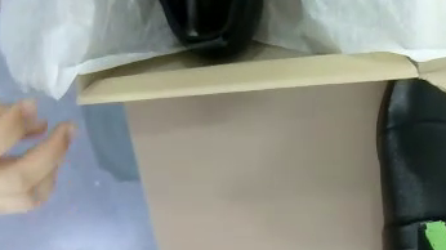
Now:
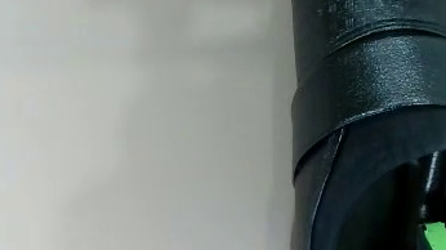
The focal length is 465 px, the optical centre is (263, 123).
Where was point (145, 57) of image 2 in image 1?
[311, 199]
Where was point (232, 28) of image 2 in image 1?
[353, 185]
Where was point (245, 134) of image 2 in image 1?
[359, 229]
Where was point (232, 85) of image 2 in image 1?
[353, 209]
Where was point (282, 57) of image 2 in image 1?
[377, 195]
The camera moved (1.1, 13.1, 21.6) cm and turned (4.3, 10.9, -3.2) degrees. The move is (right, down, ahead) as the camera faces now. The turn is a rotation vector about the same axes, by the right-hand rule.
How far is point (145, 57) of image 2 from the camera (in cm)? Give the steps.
Match in image 1: (311, 199)
Lens distortion: small
Corrected for the turn = (311, 199) rotated by (-4.3, -10.9, 3.2) degrees = (217, 235)
Parallax in y = 235 - 57 = 178 px
Pixels from centre = 235 - 123 = 112 px
Depth = (focal length · move down - pixels from centre · move ahead) / parallax = (465 · 13.1 - 112 · 21.6) / 178 = (6091.5 - 2419.2) / 178 = 3672.3 / 178 = 20.6 cm
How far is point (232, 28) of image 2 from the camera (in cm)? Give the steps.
Match in image 1: (353, 185)
Lens distortion: small
Corrected for the turn = (353, 185) rotated by (-4.3, -10.9, 3.2) degrees = (259, 222)
Parallax in y = 222 - 28 = 194 px
Pixels from centre = 222 - 123 = 99 px
Depth = (focal length · move down - pixels from centre · move ahead) / parallax = (465 · 13.1 - 99 · 21.6) / 194 = (6091.5 - 2138.4) / 194 = 3953.1 / 194 = 20.4 cm
